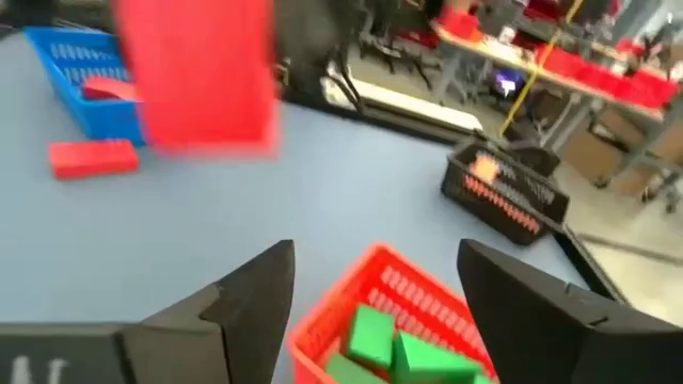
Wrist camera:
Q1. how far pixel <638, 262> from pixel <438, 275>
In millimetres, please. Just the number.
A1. 2598

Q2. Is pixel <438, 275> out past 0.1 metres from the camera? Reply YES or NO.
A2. YES

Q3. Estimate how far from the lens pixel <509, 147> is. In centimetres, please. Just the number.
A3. 58.4

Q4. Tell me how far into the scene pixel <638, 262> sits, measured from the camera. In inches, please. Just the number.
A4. 85.8

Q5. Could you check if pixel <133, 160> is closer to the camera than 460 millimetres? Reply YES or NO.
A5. YES

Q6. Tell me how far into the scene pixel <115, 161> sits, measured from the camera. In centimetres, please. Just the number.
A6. 30.3

